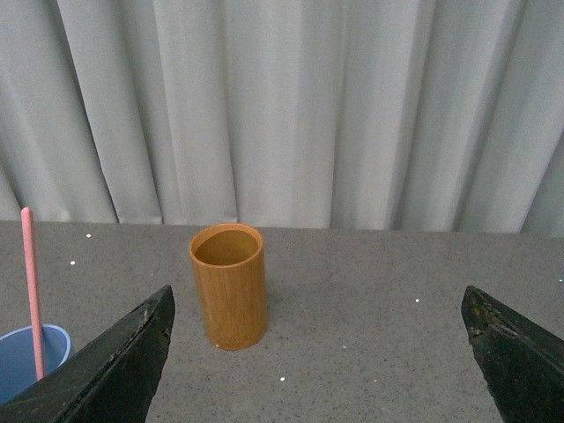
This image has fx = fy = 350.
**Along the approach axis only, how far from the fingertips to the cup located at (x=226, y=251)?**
about 27.4 cm

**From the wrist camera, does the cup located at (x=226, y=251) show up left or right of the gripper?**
left

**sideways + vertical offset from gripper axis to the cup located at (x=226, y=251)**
left 7.7 cm and down 18.3 cm

